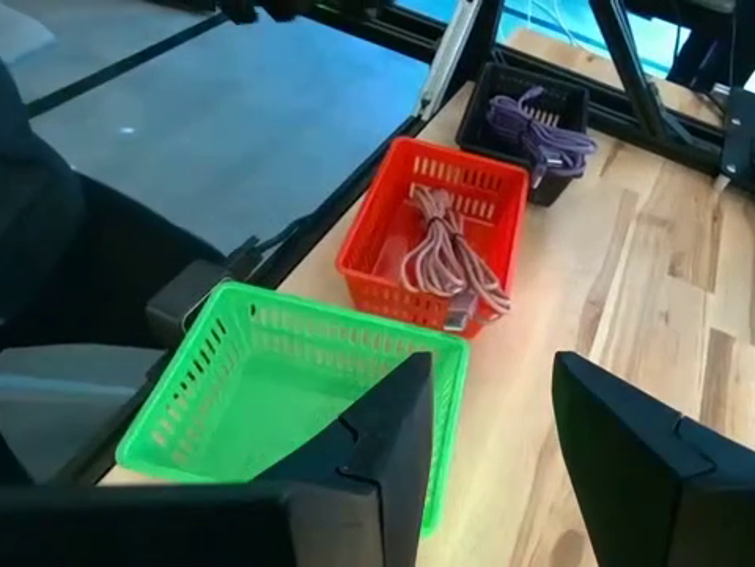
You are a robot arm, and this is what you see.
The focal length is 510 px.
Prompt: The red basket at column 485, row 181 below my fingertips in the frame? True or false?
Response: false

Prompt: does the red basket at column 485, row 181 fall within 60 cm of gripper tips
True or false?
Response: true

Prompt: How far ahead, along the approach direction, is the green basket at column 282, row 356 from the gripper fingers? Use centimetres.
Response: 20.3

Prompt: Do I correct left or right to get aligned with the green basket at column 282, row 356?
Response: left

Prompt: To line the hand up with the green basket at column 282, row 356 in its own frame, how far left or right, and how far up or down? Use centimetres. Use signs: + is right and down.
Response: -12.2, 10.7

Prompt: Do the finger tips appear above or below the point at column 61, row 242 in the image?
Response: below

